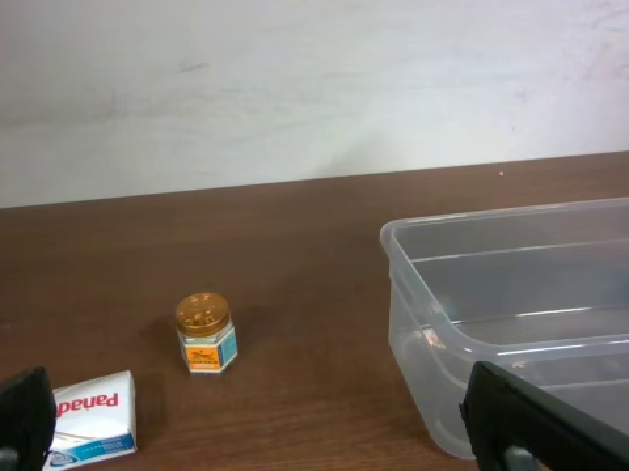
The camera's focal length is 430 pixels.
(1) Gripper aimed at the jar, within 0.051 m?
(a) Yes
(b) No
Solution: b
